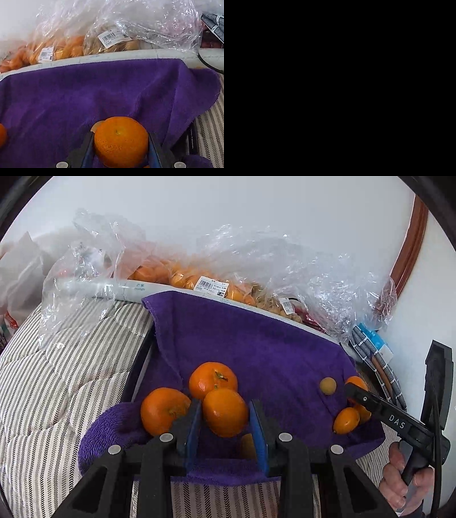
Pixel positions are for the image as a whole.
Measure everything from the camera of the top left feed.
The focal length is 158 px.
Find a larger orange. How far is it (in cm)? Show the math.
Location: (121, 142)
Edge pixels: (94, 143), (148, 143)
Apparent size = 148 - 94 = 54 px
Physical size ≈ 3.7 cm
Depth = focal length × physical size / apparent size = 158 × 3.7 / 54 = 10.8 cm
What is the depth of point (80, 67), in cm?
22.6
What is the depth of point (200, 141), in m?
0.144
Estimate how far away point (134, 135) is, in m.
0.104
